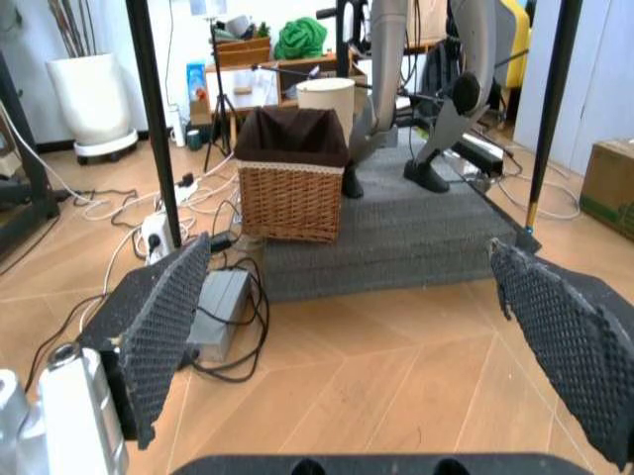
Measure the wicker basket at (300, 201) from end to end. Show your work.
Actual size ≈ 28.4 cm
Edges: (241, 197), (339, 205)
Size in pixels = √((339 − 241)² + (205 − 197)²) = 98 px
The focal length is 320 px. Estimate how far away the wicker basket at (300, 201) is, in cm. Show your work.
Distance = focal length × actual size ÷ size in pixels = 320 × 28.4 ÷ 98 = 92.7 cm
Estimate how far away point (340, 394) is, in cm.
73.3
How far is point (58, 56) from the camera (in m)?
2.258
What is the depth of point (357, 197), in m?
1.196
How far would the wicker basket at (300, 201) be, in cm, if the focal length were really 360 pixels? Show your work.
Distance = focal length × actual size ÷ size in pixels = 360 × 28.4 ÷ 98 = 104.3 cm
